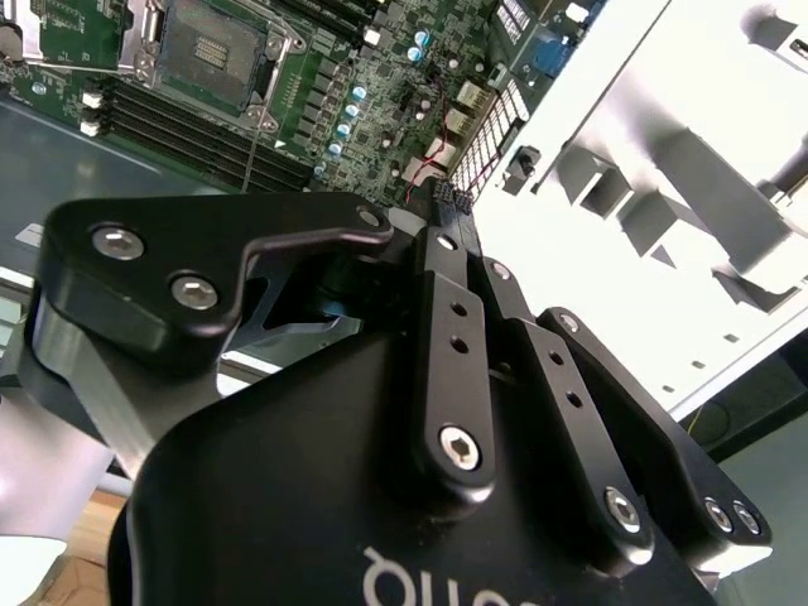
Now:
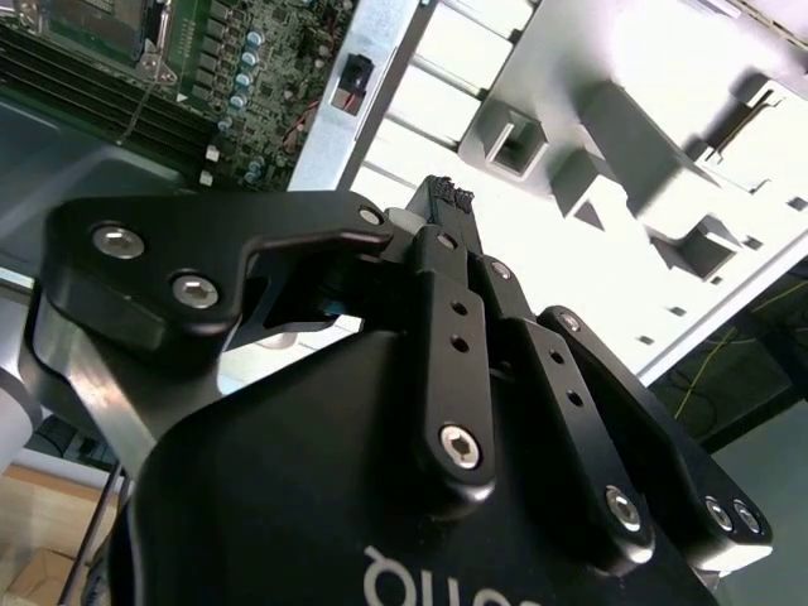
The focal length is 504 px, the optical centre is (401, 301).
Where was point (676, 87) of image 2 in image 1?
[750, 136]
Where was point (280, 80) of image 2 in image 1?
[378, 128]
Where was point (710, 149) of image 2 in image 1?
[780, 193]
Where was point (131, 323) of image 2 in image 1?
on the gripper
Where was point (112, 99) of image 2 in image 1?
[214, 145]
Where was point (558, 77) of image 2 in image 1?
[638, 126]
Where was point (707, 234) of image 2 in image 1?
hidden
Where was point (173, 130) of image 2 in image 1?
[268, 173]
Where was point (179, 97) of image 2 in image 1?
[278, 144]
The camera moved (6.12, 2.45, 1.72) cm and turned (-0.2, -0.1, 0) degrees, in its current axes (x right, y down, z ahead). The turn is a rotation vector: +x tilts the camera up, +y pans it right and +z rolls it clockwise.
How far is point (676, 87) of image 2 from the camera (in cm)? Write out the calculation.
In image 1: (750, 136)
Lens distortion: small
Corrected for the turn = (750, 136) rotated by (0.2, 0.1, 0) degrees = (752, 134)
Shift in x = 752 - 676 = 76 px
Pixels from centre = 752 - 401 = 351 px
Depth = (focal length × move right - pixels from centre × move ahead) / shift = (504 × 6.12 - 351 × 1.72) / 76 = (3084.48 - 603.72) / 76 = 2480.76 / 76 = 32.6 cm
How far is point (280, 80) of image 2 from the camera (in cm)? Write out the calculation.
In image 1: (378, 128)
Lens distortion: small
Corrected for the turn = (378, 128) rotated by (0.2, 0.1, 0) degrees = (379, 126)
Shift in x = 379 - 280 = 99 px
Pixels from centre = 379 - 401 = -22 px
Depth = (focal length × move right - pixels from centre × move ahead) / shift = (504 × 6.12 - (-22) × 1.72) / 99 = (3084.48 - (-37.84)) / 99 = 3122.32 / 99 = 31.5 cm
